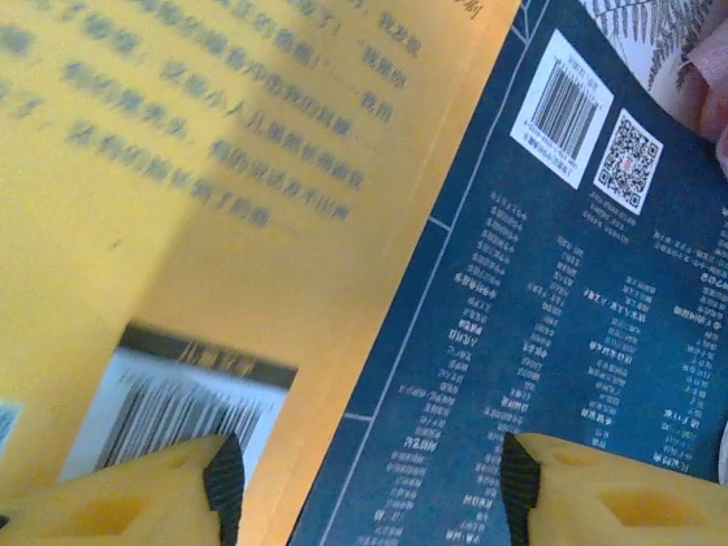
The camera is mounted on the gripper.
What's the depth of pixel 399,202 in this frame?
(A) 29.7 cm
(B) 10.5 cm
(C) 6.3 cm
(D) 17.7 cm
B
What's the depth to pixel 674,412?
(A) 17.9 cm
(B) 8.8 cm
(C) 4.4 cm
(D) 36.3 cm
A
Tell me the distance between pixel 399,202 and pixel 674,412.
(A) 4.7 cm
(B) 14.2 cm
(C) 2.7 cm
(D) 8.2 cm
B
Need to know how much deeper pixel 689,330 is than pixel 51,443.
(A) 9.9 cm
(B) 21.8 cm
A
what is distance of pixel 390,74 to the camera
(A) 17.0 cm
(B) 9.8 cm
B
Please tell me the depth of pixel 239,224 as seen from the camera.
(A) 8.7 cm
(B) 15.5 cm
A
